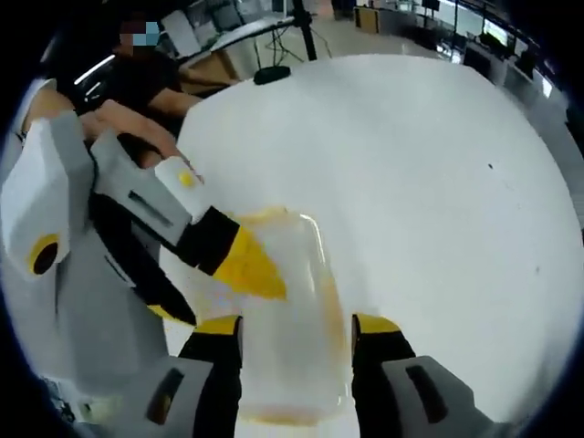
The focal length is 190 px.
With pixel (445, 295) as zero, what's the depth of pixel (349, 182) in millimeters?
78 mm
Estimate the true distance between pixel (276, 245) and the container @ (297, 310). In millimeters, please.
80 mm
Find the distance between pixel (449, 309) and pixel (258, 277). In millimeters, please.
219 mm
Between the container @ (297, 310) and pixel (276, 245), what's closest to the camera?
The container @ (297, 310)
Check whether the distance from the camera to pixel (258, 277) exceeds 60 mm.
Yes
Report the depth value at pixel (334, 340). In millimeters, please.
174 mm
